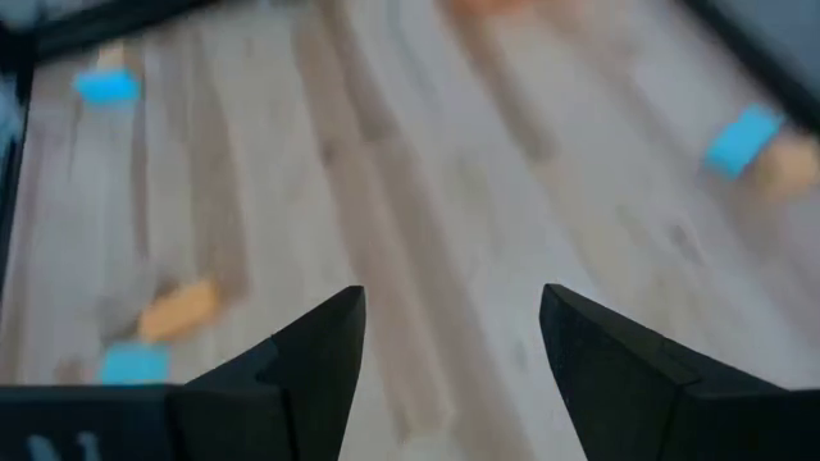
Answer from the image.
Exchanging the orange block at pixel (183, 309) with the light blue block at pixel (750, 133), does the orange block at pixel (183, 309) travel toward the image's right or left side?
right
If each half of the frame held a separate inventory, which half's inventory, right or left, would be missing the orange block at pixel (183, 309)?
right
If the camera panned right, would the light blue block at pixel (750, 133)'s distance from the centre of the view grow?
no
